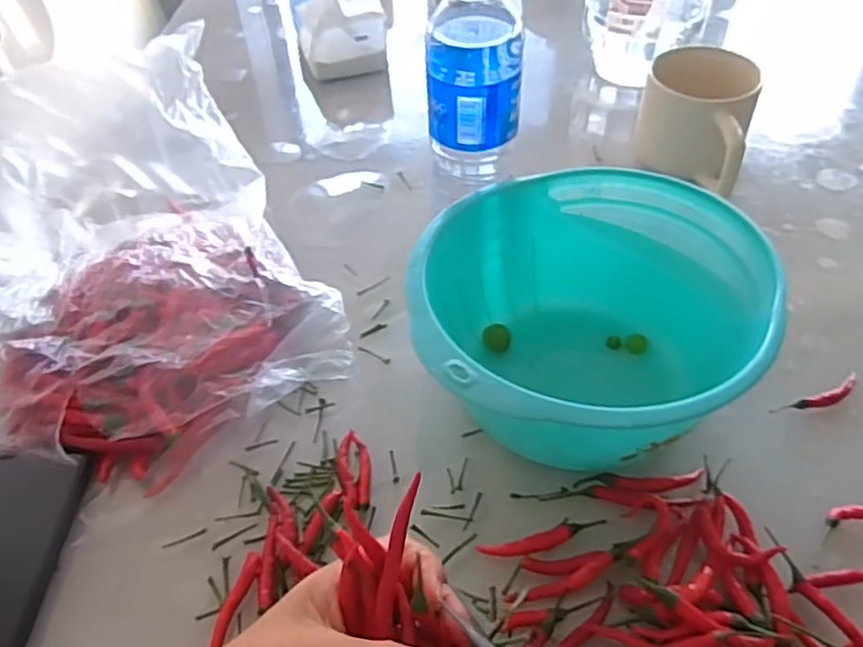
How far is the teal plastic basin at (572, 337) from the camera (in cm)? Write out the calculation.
Endpoints: (407, 313), (788, 313)
Actual size ≈ 24.9 cm
Size in the image = 788 − 407 = 381 px
Focal length ≈ 690 px
Depth = focal length × actual size / size in the image = 690 × 24.9 / 381 = 45.1 cm
